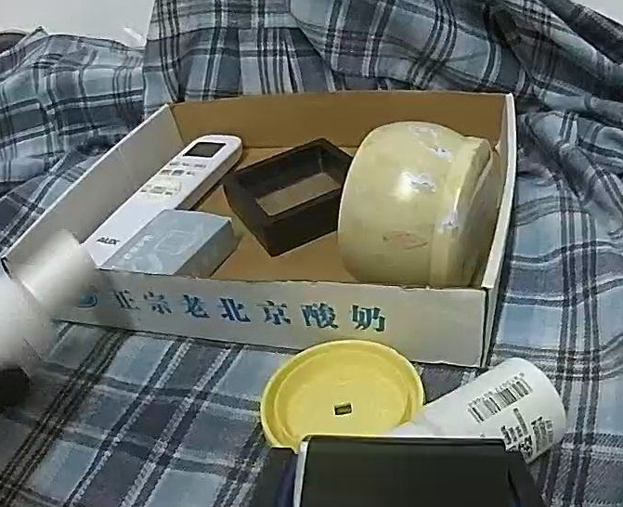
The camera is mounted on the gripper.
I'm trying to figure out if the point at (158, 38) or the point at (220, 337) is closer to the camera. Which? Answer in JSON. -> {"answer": "point at (220, 337)"}
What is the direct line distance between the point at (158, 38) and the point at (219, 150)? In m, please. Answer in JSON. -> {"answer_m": 0.093}
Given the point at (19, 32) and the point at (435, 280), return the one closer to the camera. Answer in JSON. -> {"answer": "point at (435, 280)"}
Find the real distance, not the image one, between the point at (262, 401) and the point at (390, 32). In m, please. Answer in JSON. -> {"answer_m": 0.233}
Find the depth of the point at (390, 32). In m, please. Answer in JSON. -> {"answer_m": 0.325}
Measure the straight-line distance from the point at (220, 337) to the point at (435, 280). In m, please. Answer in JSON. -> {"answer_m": 0.096}
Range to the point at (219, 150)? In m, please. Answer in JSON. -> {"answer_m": 0.368}
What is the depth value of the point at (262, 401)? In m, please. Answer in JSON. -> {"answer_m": 0.199}
